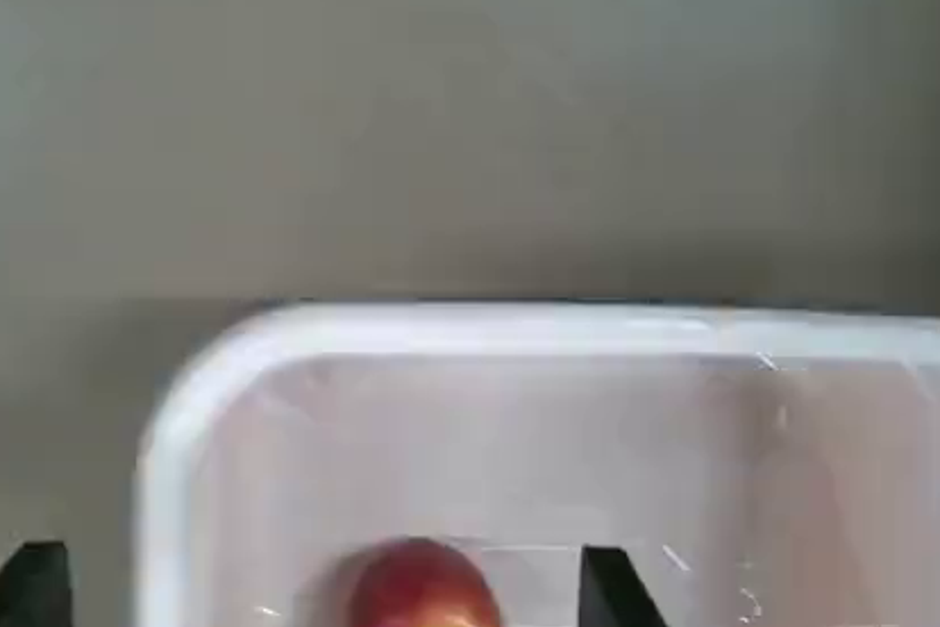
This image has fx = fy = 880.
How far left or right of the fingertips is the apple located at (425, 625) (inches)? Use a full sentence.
With respect to the gripper tips, the lateral displacement of the apple located at (425, 625) is 1.0 in to the right.
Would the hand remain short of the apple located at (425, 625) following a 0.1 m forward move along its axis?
Yes
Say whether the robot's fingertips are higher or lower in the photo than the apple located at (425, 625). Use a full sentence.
The robot's fingertips are higher in the photo.
